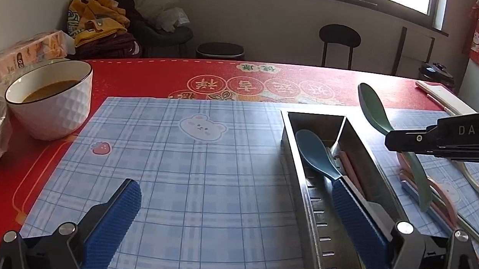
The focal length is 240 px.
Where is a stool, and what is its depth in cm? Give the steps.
Position in the image: (212, 49)
Edge pixels: (196, 49), (244, 52)
Apparent span = sqrt((244 - 196)^2 + (52 - 49)^2) = 48 px
Real span ≈ 22.7 cm
Distance = focal length * real span / apparent span = 240 * 22.7 / 48 = 113.5 cm
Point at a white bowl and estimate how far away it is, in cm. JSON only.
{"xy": [54, 117], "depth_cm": 23.3}
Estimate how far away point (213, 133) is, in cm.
30.6
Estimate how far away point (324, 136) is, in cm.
30.3
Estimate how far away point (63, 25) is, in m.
0.682
